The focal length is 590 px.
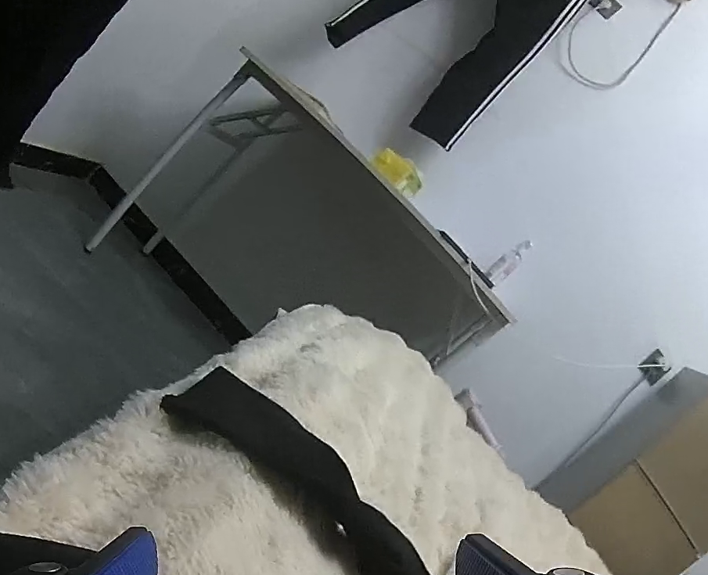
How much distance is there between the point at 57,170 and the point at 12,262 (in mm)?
711

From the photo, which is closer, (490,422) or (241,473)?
(241,473)

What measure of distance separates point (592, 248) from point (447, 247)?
65.9cm

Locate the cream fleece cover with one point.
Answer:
(249, 521)

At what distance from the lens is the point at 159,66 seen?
1924mm

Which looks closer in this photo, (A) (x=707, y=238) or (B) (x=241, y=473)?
(B) (x=241, y=473)

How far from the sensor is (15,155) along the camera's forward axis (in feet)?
5.48

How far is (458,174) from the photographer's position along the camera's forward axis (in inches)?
73.00

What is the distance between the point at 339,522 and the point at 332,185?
162.3 centimetres

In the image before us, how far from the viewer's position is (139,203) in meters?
2.02

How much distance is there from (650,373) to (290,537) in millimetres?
1769

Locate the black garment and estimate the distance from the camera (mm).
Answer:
(296, 466), 360 mm

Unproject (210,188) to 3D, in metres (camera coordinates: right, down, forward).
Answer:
(-0.482, -0.349, 1.972)

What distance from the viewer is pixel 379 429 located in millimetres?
575

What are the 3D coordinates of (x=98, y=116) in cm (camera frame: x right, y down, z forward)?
(-86.5, -63.6, 187.7)

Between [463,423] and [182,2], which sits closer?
[463,423]

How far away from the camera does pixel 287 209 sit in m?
1.93

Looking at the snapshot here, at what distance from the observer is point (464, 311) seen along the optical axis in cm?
161.0

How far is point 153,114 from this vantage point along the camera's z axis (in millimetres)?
2019
